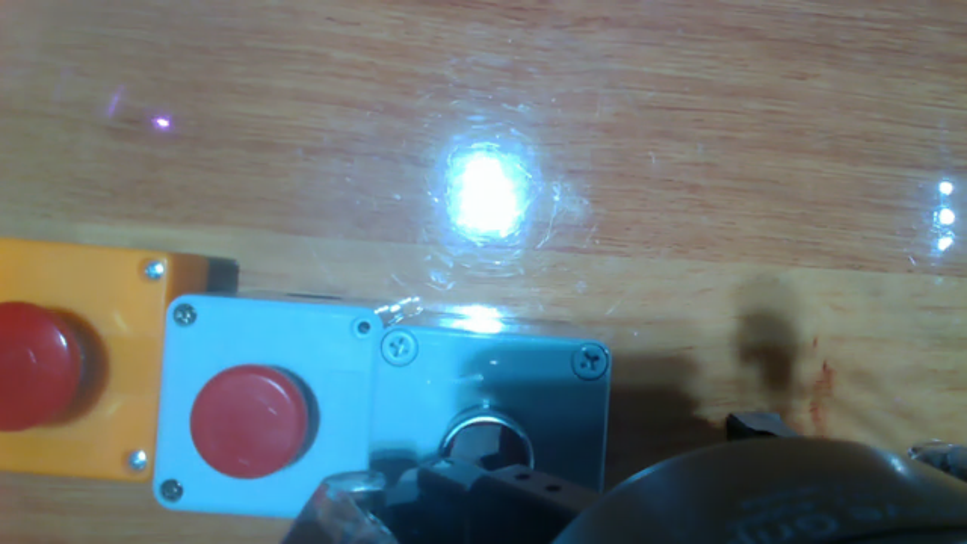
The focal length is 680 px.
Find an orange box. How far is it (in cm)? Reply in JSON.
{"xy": [101, 289], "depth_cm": 23.1}
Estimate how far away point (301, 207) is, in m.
0.297
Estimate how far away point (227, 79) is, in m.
0.297
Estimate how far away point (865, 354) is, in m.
0.300
